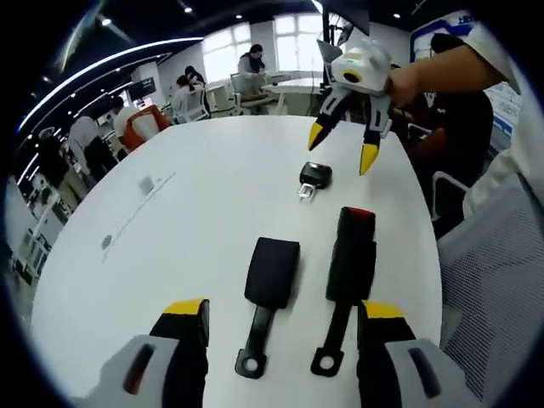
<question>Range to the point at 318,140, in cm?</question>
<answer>approximately 27.5 cm</answer>
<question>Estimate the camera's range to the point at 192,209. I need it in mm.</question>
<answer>approximately 291 mm</answer>
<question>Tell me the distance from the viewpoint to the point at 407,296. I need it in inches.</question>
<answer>approximately 6.5 in</answer>
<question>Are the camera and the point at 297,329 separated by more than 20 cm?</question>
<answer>no</answer>
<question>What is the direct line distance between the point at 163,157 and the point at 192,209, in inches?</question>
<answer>approximately 14.0 in</answer>
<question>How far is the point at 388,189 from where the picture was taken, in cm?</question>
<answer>approximately 30.4 cm</answer>
